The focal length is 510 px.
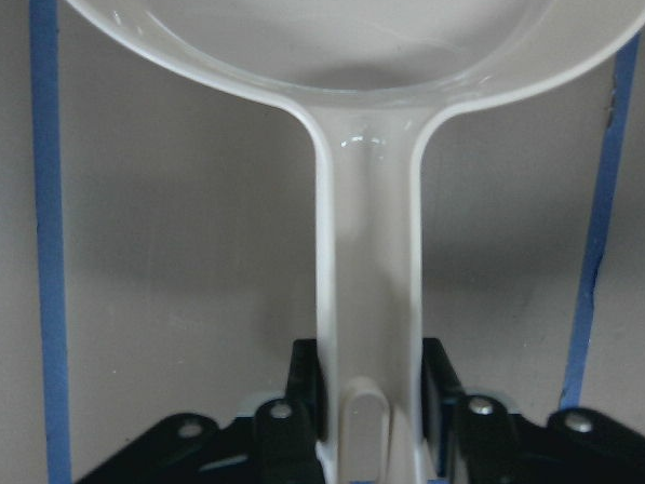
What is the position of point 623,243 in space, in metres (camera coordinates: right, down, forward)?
(0.141, 0.001, 0.233)

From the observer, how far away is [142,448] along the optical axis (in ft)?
0.320

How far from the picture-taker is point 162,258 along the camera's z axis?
0.699ft

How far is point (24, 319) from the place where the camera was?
21.2cm

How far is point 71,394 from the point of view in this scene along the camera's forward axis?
22.0cm

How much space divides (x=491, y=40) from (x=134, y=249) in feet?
0.548

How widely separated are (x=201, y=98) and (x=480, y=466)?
0.557 ft

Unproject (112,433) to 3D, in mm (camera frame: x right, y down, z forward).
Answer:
(-93, 85, 225)

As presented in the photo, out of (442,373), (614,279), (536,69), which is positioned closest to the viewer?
(442,373)

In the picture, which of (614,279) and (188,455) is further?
(614,279)

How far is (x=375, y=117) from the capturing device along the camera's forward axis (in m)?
0.149

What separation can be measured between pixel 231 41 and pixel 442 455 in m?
0.156

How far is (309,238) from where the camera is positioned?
0.715 ft

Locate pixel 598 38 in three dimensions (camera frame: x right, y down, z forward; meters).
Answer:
(0.089, -0.066, 0.161)

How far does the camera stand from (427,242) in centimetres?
22.3

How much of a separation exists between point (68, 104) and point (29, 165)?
0.029 metres

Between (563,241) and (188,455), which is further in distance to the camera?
(563,241)

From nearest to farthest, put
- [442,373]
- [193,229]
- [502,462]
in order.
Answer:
[502,462] → [442,373] → [193,229]

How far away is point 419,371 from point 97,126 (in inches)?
6.06

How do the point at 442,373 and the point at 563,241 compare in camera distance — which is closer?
the point at 442,373

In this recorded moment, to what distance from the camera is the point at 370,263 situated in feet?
0.492

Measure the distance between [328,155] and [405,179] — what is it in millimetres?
24

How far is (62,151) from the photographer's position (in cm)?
20.2
